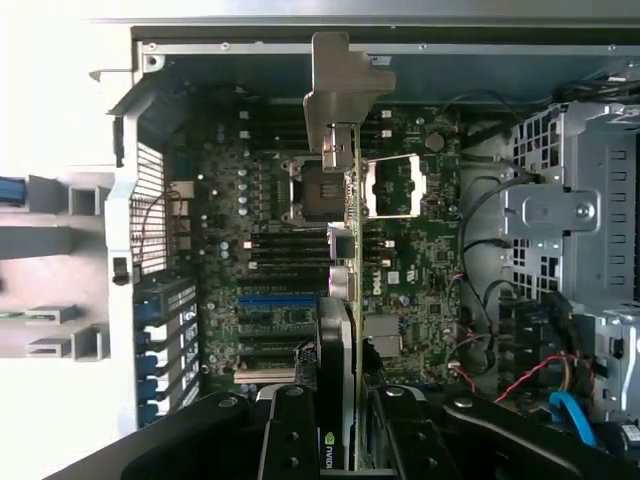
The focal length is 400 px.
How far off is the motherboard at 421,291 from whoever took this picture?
43.2 centimetres
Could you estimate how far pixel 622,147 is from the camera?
35.1 centimetres
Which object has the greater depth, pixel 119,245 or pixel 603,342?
Pixel 603,342
